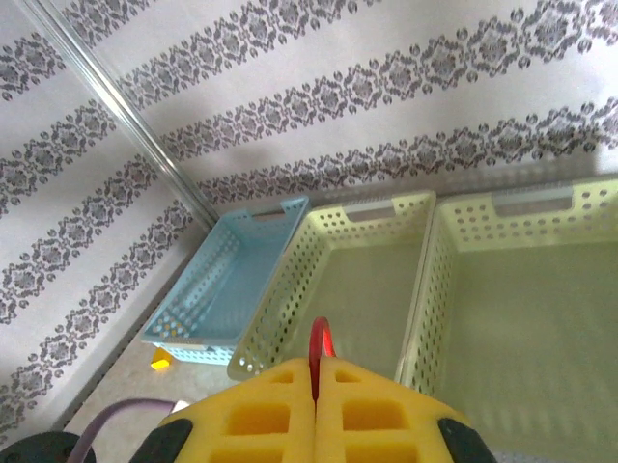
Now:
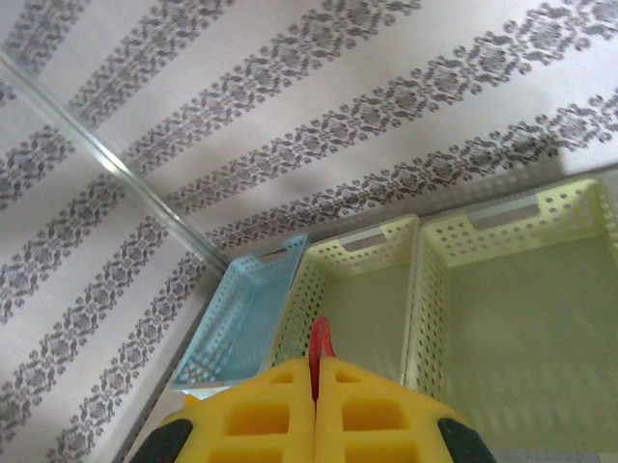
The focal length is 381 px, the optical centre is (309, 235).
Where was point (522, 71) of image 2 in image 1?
[581, 49]
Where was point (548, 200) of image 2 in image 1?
[585, 194]
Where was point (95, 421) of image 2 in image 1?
[55, 362]
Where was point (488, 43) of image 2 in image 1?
[550, 10]
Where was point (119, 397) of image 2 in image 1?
[84, 341]
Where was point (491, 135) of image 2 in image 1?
[527, 118]
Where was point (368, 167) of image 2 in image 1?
[386, 135]
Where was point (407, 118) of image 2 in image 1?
[441, 85]
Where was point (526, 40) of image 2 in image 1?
[596, 11]
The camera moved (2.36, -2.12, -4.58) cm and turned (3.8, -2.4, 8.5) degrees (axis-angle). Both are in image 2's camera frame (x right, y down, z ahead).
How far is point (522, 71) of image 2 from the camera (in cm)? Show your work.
Match in image 1: (581, 49)
Lens distortion: small
Corrected for the turn = (581, 49) rotated by (-3.8, 2.4, -8.5) degrees = (567, 36)
Shift in x = 567 - 522 = 45 px
Pixels from centre = 567 - 309 = 258 px
Depth = (focal length * move right - pixels from centre * move ahead) / shift = (381 * 2.36 - 258 * (-4.58)) / 45 = (899.16 - (-1181.64)) / 45 = 2080.8 / 45 = 46.2 cm
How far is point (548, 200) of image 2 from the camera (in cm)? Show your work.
Match in image 1: (585, 194)
Lens distortion: small
Corrected for the turn = (585, 194) rotated by (-3.8, 2.4, -8.5) degrees = (600, 176)
Shift in x = 600 - 548 = 52 px
Pixels from centre = 600 - 309 = 291 px
Depth = (focal length * move right - pixels from centre * move ahead) / shift = (381 * 2.36 - 291 * (-4.58)) / 52 = (899.16 - (-1332.78)) / 52 = 2231.94 / 52 = 42.9 cm
